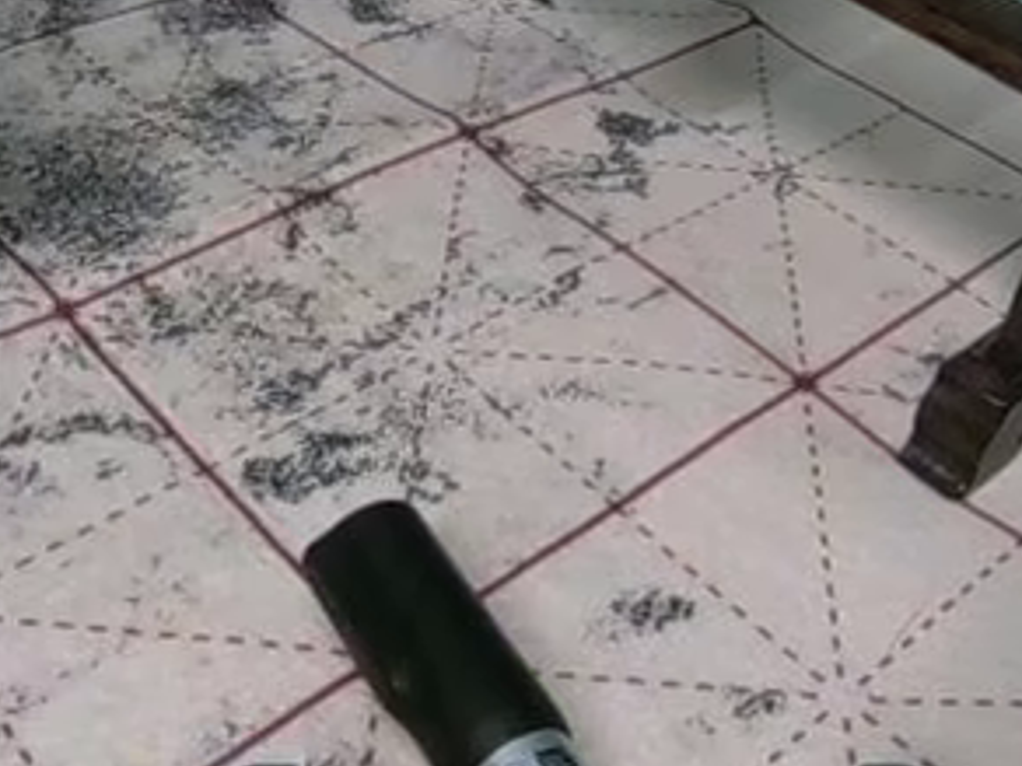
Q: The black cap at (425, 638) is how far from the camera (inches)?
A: 7.6 inches
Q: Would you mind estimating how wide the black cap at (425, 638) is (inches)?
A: 0.7 inches
